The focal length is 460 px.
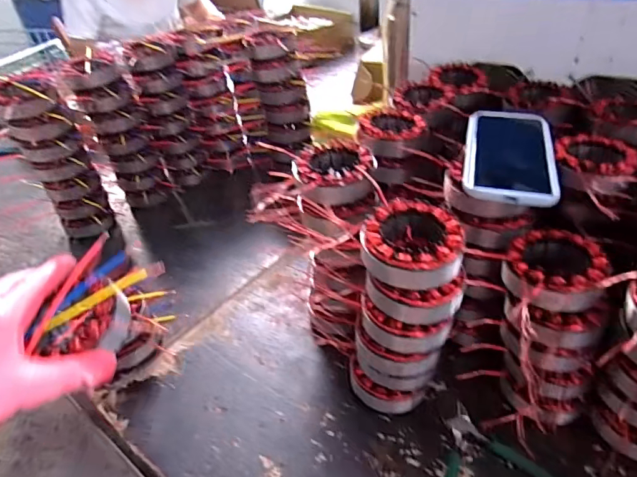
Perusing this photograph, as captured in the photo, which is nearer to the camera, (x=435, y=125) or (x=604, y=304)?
(x=604, y=304)

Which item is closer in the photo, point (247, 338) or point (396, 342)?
point (396, 342)

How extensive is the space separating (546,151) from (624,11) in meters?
0.256

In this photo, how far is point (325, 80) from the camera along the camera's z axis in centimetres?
129.7

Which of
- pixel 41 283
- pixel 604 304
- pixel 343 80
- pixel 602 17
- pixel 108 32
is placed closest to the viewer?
pixel 41 283

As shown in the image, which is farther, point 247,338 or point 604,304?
point 247,338

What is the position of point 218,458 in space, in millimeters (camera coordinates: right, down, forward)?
(-105, 230, 480)

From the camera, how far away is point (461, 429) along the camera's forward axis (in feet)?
1.579

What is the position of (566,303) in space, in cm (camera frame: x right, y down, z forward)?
(21.7, 5.7, 40.3)

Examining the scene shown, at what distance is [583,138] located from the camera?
20.42 inches

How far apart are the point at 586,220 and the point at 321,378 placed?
343mm

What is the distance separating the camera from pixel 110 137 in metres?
0.768

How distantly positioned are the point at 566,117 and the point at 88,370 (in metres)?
0.591

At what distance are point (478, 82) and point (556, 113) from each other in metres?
0.128

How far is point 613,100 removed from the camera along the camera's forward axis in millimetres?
609

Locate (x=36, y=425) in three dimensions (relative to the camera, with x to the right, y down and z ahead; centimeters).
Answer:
(-69.3, 45.9, 113.0)

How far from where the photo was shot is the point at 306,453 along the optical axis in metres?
0.477

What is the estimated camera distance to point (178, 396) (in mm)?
541

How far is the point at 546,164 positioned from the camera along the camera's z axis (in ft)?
1.476

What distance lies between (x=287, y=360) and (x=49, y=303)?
0.292m

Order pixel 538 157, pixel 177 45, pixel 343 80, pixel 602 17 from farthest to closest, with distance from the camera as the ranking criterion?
pixel 343 80
pixel 177 45
pixel 602 17
pixel 538 157

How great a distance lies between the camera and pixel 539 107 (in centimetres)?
58.8
